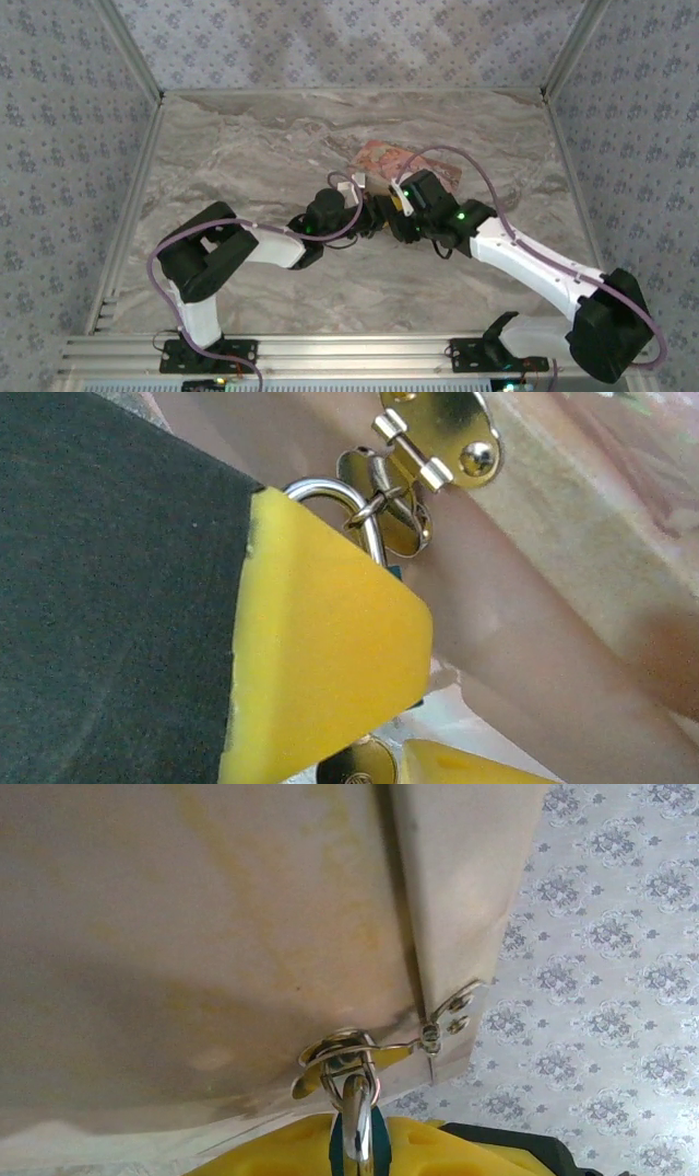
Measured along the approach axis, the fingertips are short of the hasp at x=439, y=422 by 0.5 inches.
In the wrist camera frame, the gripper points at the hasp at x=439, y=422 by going up.
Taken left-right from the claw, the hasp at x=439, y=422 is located 0.7 inches to the right.
